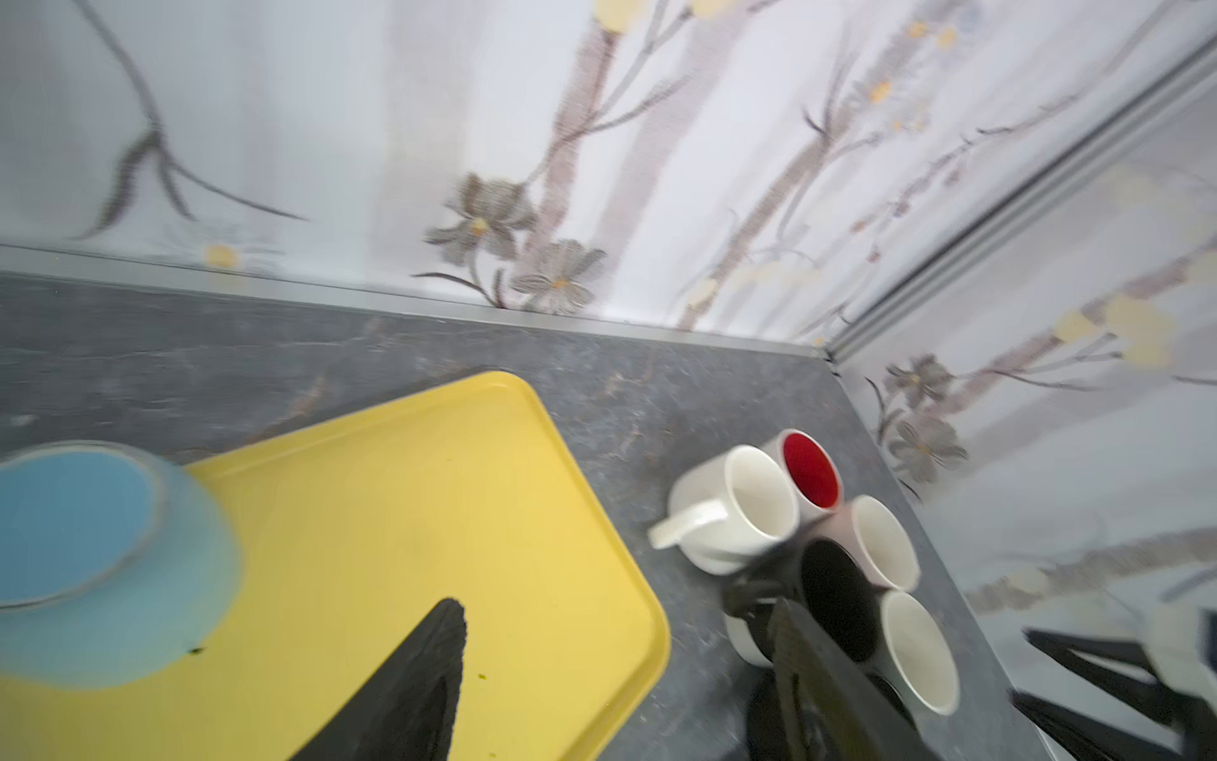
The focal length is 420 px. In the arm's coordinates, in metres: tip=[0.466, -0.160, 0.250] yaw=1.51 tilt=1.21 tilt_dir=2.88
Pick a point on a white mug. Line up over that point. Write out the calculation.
White mug: pixel (733, 508)
Spot straight below the gripper: (426, 707)
Gap right in the picture ≈ 0.191 m
Gap up in the picture ≈ 0.123 m
Picture right, in the arm's axes = (cos(yaw), sin(yaw)) = (cos(1.51), sin(1.51)) = (0.061, 0.998)
Picture up, in the arm's axes = (-sin(yaw), cos(yaw)) = (-0.998, 0.061)
Move = gap right × picture right + gap up × picture up = 0.191 × (0.061, 0.998) + 0.123 × (-0.998, 0.061) = (-0.111, 0.198) m
Target = tip + move = (0.466, -0.160) + (-0.111, 0.198) = (0.355, 0.038) m
Length of the move = √((-0.111)² + 0.198²) = 0.227 m
Lined up before moving (within 0.02 m)? 0.227 ≥ 0.02, so no
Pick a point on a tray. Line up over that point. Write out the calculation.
Tray: pixel (428, 498)
Spot straight below the gripper: (426, 707)
Gap right in the picture ≈ -0.030 m
Gap up in the picture ≈ 0.116 m
Picture right, in the arm's axes = (cos(yaw), sin(yaw)) = (cos(1.51), sin(1.51)) = (0.061, 0.998)
Picture up, in the arm's axes = (-sin(yaw), cos(yaw)) = (-0.998, 0.061)
Move = gap right × picture right + gap up × picture up = -0.030 × (0.061, 0.998) + 0.116 × (-0.998, 0.061) = (-0.118, -0.023) m
Target = tip + move = (0.466, -0.160) + (-0.118, -0.023) = (0.348, -0.183) m
Length of the move = √((-0.118)² + (-0.023)²) = 0.120 m
Lined up before moving (within 0.02 m)? 0.120 ≥ 0.02, so no
